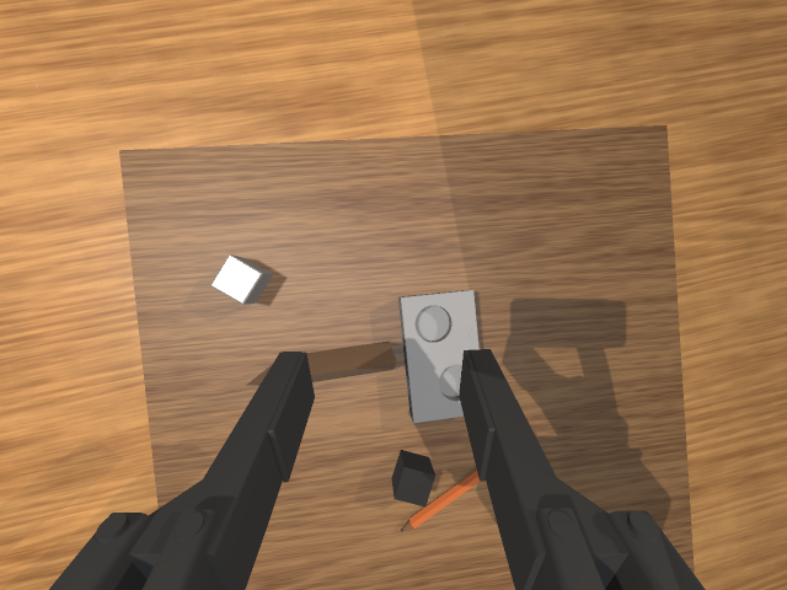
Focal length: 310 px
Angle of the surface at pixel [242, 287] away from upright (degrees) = 89
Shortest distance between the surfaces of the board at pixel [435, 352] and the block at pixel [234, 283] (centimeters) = 9
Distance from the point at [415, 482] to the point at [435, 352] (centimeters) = 9
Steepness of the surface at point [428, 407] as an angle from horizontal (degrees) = 0
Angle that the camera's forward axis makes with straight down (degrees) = 5
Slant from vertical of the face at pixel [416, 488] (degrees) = 90
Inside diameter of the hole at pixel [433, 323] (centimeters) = 3
